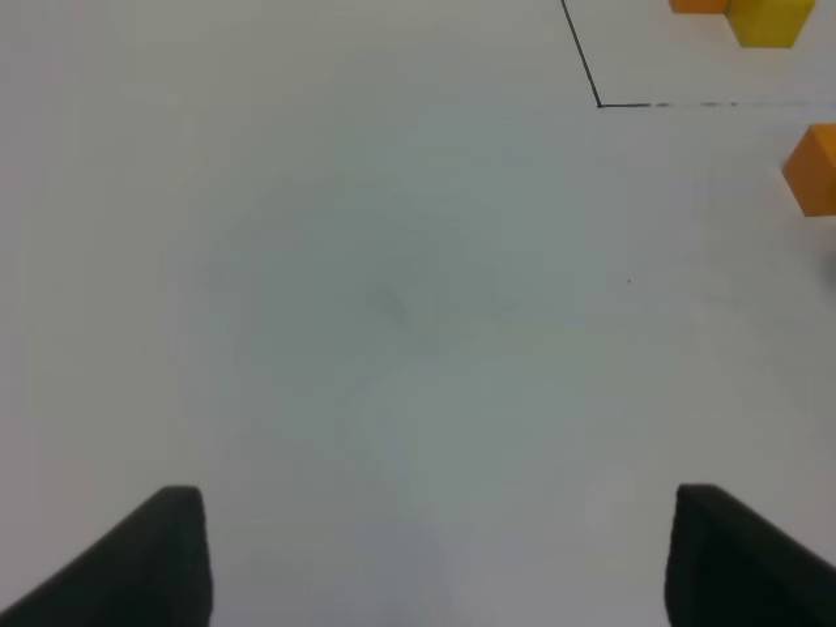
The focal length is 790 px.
side-to-side offset of the orange cube located at (813, 169) from fingertips
(Unit: cm) Round it. Return JSON. Positive means right.
=> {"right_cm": 22}
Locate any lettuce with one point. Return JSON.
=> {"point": null}
